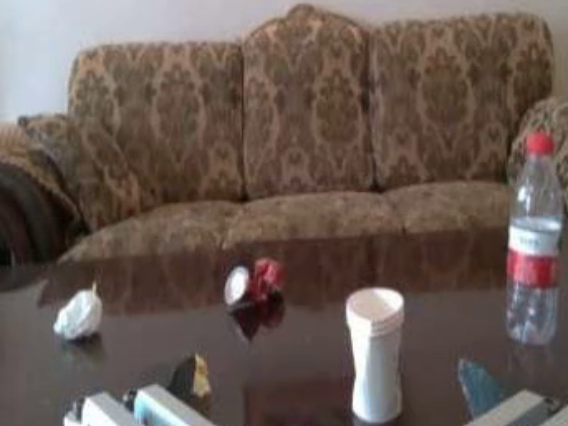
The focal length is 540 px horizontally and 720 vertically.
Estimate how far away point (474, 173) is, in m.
2.145
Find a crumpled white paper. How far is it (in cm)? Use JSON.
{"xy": [77, 315], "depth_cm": 81.1}
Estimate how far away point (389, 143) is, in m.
2.171
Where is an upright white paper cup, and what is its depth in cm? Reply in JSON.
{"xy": [375, 355], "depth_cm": 54.5}
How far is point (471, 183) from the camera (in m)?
2.071
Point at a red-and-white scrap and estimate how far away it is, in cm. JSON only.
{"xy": [252, 280], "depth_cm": 89.7}
